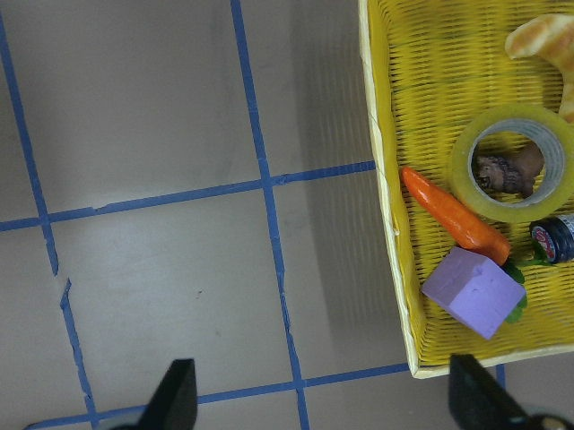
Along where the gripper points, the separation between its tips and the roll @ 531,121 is 23.3cm.
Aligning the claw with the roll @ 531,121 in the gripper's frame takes 20.6cm to the right and 12.1cm up.
